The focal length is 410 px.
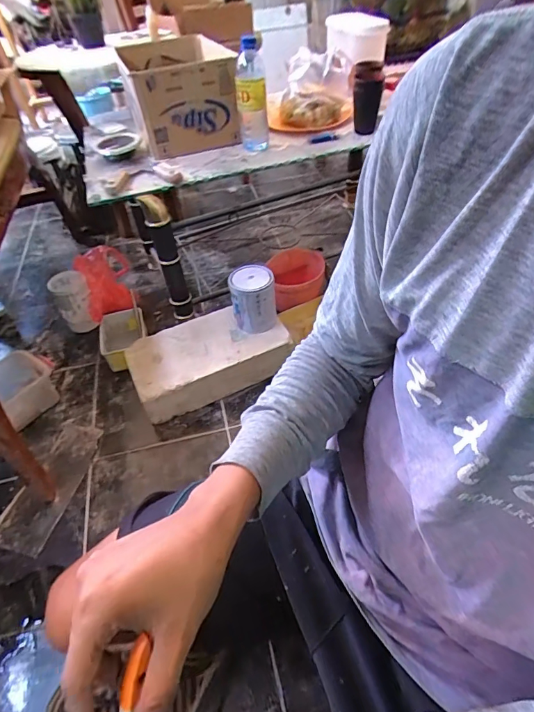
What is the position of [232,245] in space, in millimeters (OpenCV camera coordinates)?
(-115, -370, 1392)

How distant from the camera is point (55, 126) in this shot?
6.023 ft

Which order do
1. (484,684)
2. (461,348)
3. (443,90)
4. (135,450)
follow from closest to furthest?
(443,90) < (461,348) < (484,684) < (135,450)

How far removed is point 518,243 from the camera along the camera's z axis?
0.658 feet

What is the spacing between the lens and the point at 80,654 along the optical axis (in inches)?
9.21

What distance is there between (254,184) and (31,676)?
1625mm

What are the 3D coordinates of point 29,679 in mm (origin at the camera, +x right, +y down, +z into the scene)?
(-371, 506, 648)

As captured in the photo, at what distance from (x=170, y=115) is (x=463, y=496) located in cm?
94.4

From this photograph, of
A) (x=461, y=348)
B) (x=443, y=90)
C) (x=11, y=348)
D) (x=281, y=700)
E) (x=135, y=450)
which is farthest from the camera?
(x=11, y=348)

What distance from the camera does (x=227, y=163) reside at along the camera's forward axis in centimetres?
90.7

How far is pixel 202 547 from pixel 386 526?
7.19 inches

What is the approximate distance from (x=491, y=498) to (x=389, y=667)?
9.54 inches

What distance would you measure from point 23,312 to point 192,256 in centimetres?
55.3

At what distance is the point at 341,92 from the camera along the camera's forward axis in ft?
3.149

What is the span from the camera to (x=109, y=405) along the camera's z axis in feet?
3.335

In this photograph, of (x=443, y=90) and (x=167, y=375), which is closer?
(x=443, y=90)

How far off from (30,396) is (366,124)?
3.278 ft

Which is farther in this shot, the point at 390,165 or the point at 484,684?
the point at 484,684

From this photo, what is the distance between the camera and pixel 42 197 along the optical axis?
132.5 cm

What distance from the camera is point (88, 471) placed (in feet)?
2.943

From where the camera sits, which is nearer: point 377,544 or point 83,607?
point 83,607

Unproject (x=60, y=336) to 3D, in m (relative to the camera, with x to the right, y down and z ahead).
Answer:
(-0.596, -0.055, 1.199)

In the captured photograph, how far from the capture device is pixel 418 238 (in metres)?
0.244
